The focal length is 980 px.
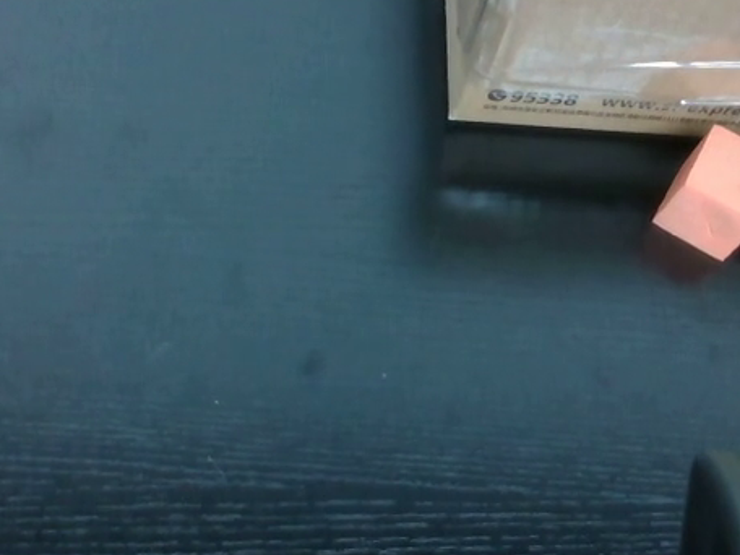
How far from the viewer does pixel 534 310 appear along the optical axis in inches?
16.63

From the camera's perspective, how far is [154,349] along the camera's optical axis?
394mm

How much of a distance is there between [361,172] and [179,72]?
0.098 metres

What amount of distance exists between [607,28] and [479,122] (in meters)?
0.089

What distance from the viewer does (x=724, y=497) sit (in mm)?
98

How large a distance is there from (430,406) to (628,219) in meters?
0.133

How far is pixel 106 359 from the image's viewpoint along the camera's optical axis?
0.390m

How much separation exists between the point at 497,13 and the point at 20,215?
8.41 inches

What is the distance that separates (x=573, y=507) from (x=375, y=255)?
5.22 inches

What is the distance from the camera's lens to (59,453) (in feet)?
1.220

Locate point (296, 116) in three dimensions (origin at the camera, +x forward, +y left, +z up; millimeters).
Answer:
(454, 34, 75)

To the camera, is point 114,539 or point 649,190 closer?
point 114,539

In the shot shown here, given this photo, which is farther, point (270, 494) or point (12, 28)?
point (12, 28)

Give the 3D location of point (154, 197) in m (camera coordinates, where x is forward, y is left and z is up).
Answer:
(0.426, 0.093, 0.035)

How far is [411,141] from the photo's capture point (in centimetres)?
45.5

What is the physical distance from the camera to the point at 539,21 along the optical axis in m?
0.388

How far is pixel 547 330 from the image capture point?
16.50 inches

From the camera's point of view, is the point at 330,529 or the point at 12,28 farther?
the point at 12,28

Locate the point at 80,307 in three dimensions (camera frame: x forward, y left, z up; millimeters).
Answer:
(399, 117, -12)

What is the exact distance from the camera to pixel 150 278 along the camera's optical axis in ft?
1.341

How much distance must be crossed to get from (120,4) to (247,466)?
23.6 centimetres
